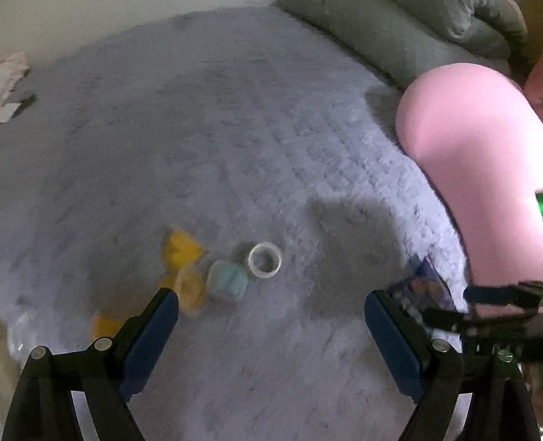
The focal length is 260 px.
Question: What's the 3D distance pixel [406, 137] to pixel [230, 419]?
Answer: 412 millimeters

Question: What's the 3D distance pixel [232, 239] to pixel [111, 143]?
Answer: 231 millimeters

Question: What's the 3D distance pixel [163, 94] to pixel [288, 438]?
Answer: 480 millimeters

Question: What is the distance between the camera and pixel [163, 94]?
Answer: 356 millimeters

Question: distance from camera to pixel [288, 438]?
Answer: 166 millimeters

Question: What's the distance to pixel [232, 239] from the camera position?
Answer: 250 millimeters

